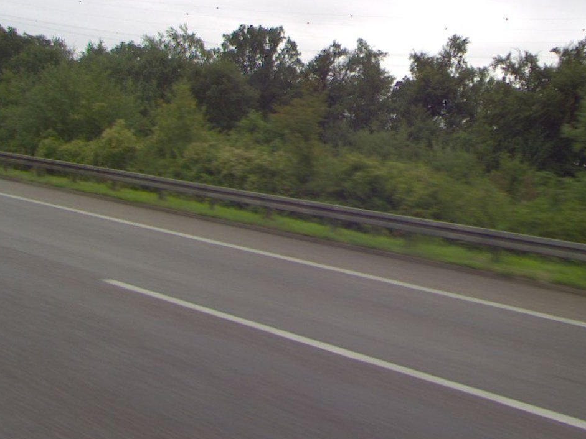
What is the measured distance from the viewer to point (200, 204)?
17696 millimetres

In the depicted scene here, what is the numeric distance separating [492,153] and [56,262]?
5349cm

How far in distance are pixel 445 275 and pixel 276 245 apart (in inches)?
133

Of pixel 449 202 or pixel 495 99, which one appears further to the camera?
pixel 495 99

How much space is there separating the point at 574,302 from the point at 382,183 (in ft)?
28.9

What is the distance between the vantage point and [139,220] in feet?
45.0

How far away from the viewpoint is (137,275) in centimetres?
774

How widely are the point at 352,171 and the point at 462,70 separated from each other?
5545 centimetres

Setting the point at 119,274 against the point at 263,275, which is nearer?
the point at 119,274

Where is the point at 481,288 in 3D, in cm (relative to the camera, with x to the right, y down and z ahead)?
(310, 109, 993)

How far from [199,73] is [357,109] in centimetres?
1964

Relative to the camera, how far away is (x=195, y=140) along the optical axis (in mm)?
23472

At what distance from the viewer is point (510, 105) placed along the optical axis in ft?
191

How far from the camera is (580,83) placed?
2002 inches

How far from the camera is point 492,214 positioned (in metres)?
16.5

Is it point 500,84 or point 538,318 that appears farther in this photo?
point 500,84

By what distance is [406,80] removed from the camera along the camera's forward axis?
7719 centimetres

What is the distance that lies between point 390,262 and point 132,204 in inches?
342

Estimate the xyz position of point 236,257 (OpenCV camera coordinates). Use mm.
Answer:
(-900, 580, 10166)

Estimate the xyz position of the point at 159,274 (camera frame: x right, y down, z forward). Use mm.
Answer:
(-1658, 655, 7933)

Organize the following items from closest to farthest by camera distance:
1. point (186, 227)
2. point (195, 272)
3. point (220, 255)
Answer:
point (195, 272), point (220, 255), point (186, 227)

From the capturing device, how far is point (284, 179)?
20.5 metres

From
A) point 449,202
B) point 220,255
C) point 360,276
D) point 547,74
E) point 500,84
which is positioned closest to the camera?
point 360,276
